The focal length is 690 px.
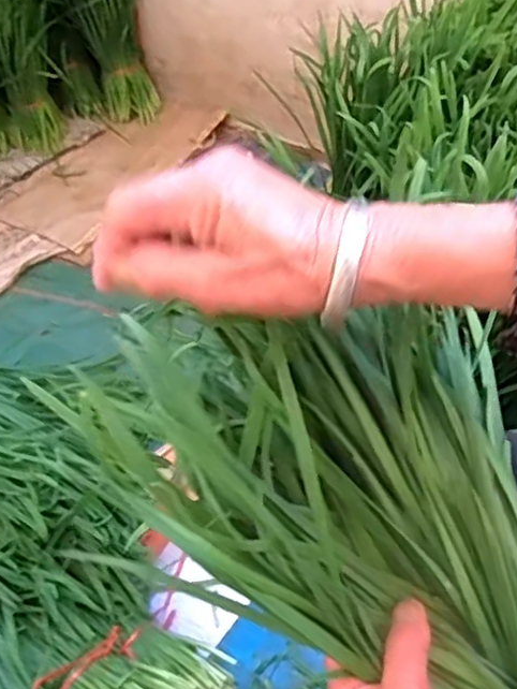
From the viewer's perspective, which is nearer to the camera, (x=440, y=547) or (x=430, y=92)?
(x=440, y=547)

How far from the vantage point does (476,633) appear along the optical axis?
373 millimetres

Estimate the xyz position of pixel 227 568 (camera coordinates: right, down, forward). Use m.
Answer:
(-0.015, 0.111, 0.337)

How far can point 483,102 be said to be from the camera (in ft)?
2.443

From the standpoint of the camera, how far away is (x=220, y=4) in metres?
1.507

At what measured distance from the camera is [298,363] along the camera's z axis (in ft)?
1.222

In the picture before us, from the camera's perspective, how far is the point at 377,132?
80.0 centimetres

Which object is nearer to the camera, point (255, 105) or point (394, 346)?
point (394, 346)

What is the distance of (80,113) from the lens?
181.5 cm

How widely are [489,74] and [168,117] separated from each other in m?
1.113

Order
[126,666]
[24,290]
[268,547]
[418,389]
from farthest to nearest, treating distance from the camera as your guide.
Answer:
[24,290]
[126,666]
[418,389]
[268,547]

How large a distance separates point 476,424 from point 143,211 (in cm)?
23.1

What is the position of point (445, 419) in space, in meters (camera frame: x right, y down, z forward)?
(0.110, 0.044, 0.396)

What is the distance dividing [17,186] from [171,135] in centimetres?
37.6

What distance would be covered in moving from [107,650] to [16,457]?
0.843 ft

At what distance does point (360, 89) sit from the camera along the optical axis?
87.3 cm

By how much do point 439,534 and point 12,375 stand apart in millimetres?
926

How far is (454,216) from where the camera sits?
297 millimetres

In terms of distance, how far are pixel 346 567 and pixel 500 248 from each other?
196mm

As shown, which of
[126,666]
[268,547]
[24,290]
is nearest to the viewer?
[268,547]

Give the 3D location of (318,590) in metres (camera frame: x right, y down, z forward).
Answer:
(0.032, 0.130, 0.358)

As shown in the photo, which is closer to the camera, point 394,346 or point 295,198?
point 295,198

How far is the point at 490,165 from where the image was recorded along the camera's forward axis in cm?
68.7
